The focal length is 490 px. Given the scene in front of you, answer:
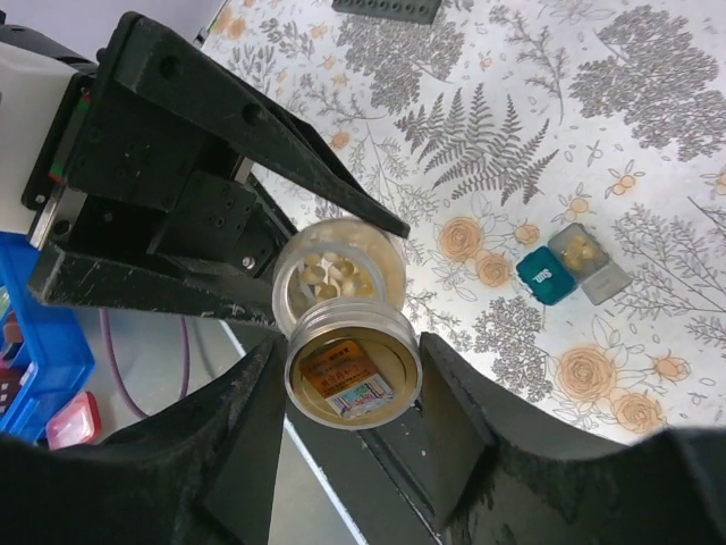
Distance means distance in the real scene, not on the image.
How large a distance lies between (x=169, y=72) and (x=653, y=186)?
0.339 meters

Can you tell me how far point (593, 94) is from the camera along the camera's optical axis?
1.269 feet

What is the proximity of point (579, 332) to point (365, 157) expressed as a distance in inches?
10.15

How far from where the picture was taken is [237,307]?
0.199 m

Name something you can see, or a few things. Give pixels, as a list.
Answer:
- round clear lid (353, 369)

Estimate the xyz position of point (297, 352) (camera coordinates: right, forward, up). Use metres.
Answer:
(-0.016, 0.118, -0.019)

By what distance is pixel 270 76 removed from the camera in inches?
22.89

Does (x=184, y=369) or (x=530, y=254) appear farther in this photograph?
(x=184, y=369)

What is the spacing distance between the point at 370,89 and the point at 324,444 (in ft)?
1.169

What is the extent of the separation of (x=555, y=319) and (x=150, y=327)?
50.1 centimetres

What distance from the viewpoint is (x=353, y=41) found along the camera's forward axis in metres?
0.520

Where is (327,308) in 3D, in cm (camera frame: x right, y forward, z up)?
(-1.0, 13.8, -1.0)

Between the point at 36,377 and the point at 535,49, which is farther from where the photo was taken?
the point at 36,377

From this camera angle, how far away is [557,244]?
0.365 m

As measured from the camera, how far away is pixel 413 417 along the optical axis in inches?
3.56

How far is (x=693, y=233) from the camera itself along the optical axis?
340 mm

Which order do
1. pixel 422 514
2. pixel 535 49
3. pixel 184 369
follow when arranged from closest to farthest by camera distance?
pixel 422 514 → pixel 535 49 → pixel 184 369

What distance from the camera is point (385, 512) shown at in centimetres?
42.9
